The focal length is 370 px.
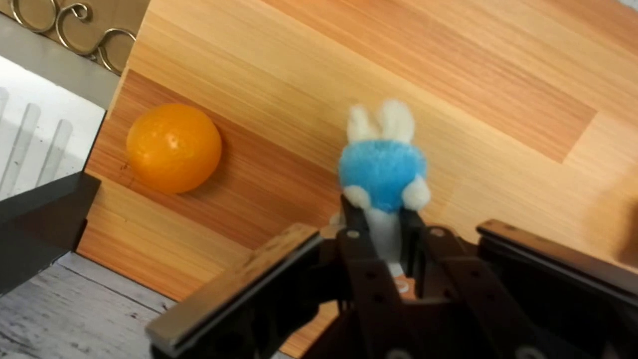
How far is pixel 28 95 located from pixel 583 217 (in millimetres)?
310

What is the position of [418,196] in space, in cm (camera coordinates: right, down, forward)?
(4.0, 0.7, 15.1)

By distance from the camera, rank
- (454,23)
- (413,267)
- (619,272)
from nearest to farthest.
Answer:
1. (619,272)
2. (413,267)
3. (454,23)

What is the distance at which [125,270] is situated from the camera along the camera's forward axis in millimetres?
220

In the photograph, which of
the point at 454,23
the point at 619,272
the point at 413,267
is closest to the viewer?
the point at 619,272

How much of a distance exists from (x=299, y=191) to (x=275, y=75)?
0.064m

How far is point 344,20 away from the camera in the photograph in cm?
18.6

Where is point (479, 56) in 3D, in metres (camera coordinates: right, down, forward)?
(0.082, -0.064, 0.187)

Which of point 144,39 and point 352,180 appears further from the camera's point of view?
point 144,39

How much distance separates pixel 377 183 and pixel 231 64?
103mm

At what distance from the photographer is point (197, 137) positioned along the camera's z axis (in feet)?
0.556

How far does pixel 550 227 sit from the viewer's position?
0.203m

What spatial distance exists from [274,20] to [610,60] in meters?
0.171

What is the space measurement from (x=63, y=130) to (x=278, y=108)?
0.119 metres

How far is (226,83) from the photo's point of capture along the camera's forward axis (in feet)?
0.640

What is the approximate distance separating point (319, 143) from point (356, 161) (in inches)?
1.83

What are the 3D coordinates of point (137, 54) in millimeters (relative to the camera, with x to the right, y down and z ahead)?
(-96, -67, 193)

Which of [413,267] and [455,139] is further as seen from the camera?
[455,139]

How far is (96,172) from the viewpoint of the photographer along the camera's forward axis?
0.680ft

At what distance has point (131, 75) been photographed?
19.5 cm

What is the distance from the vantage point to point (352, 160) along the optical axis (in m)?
0.159

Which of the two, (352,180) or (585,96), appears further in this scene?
(585,96)

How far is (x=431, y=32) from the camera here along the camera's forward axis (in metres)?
0.186
